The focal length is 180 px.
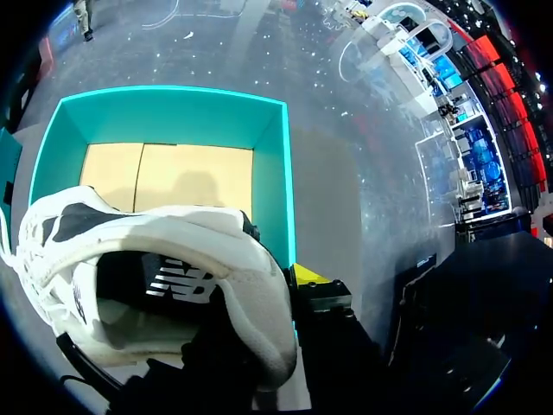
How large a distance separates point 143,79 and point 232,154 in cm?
30.8

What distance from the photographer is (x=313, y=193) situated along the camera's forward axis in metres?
0.384

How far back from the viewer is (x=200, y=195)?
28.4cm

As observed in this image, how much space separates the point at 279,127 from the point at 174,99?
0.473 feet

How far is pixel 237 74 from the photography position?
37.8 cm

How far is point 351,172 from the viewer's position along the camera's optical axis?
449 mm

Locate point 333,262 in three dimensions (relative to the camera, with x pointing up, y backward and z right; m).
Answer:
(-0.136, -0.371, 0.119)

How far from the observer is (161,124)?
220 mm

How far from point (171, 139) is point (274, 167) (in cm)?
19.0

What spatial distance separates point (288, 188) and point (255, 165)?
5.30 inches

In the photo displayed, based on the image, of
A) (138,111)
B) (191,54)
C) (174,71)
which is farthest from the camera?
(191,54)

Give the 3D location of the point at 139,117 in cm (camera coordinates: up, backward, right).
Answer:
(12.0, -18.9, -20.1)

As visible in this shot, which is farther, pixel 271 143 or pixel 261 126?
pixel 261 126

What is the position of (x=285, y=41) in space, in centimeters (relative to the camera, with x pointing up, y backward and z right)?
(58.0, -48.8, 2.6)

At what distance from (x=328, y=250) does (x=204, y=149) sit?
1.048 ft

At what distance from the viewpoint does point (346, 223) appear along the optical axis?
40.7cm

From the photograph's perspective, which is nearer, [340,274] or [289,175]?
[289,175]

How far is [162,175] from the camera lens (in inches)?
10.33

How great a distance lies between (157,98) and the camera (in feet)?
0.554

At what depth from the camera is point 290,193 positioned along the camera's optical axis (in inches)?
7.80

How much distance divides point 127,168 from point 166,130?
0.327ft

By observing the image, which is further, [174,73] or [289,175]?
[174,73]

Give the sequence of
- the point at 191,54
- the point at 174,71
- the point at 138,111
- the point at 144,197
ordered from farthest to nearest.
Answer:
1. the point at 191,54
2. the point at 174,71
3. the point at 144,197
4. the point at 138,111
